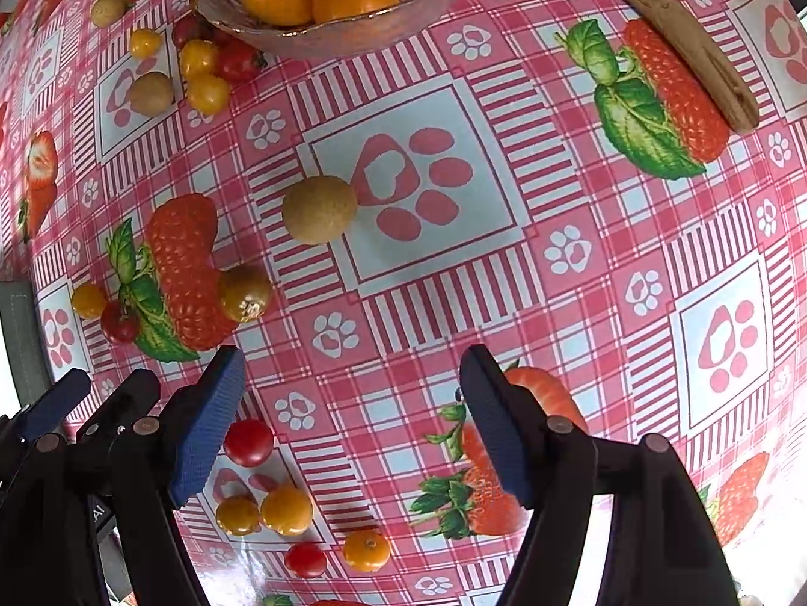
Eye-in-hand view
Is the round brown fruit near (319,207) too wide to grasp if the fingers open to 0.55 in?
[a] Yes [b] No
a
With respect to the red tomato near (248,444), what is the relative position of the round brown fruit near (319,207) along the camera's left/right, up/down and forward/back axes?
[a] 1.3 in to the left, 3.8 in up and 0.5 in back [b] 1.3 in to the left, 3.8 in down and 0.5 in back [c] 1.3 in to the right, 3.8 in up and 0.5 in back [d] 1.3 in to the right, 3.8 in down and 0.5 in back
c
